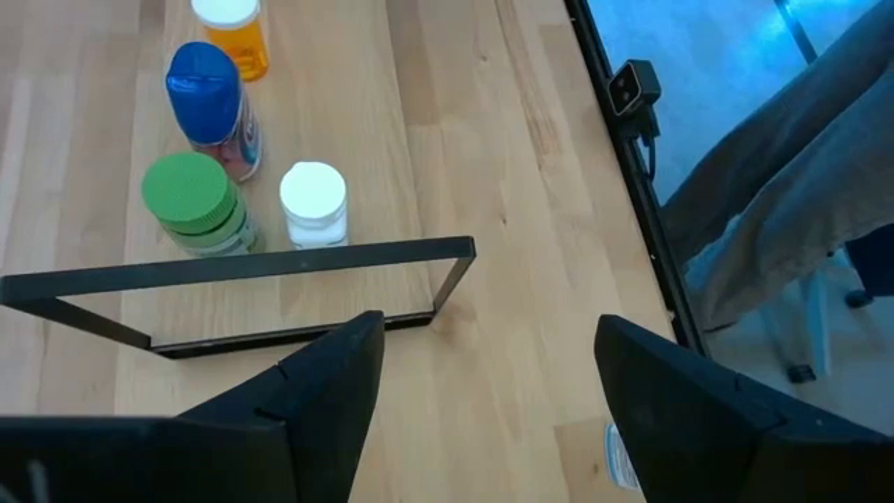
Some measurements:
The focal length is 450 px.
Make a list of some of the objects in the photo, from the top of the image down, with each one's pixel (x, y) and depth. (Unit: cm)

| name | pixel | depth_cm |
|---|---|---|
| orange pill bottle | [232, 25] | 33.3 |
| small black camera | [634, 87] | 46.7 |
| blue-capped bottle | [208, 98] | 27.8 |
| white bottle | [312, 194] | 27.6 |
| green-capped bottle | [192, 196] | 24.9 |
| black metal frame | [644, 201] | 47.8 |
| black metal frame | [35, 294] | 18.3 |

